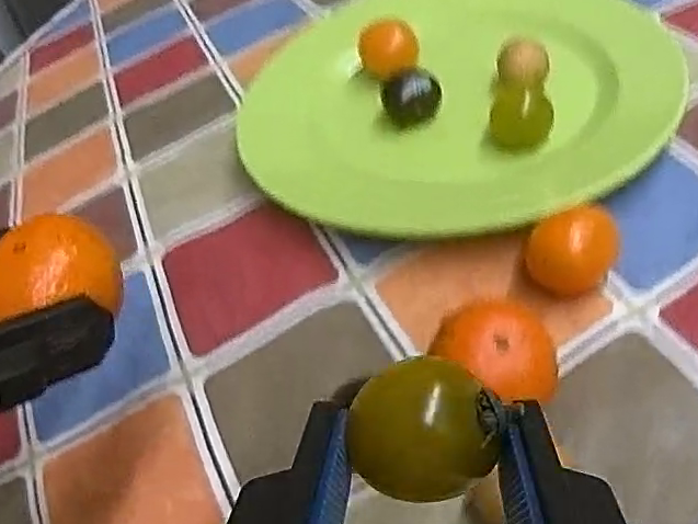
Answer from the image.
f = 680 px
If objects are stored in an array ordered by image column, with index 0 at the left, which gets index 0: the small orange fruit at <45, 261> or the green fruit at <423, 424>?

the small orange fruit

Which way would a fan aimed from the small orange fruit at <45, 261> at the green fruit at <423, 424> push the air, right or left as seen by the camera?

right

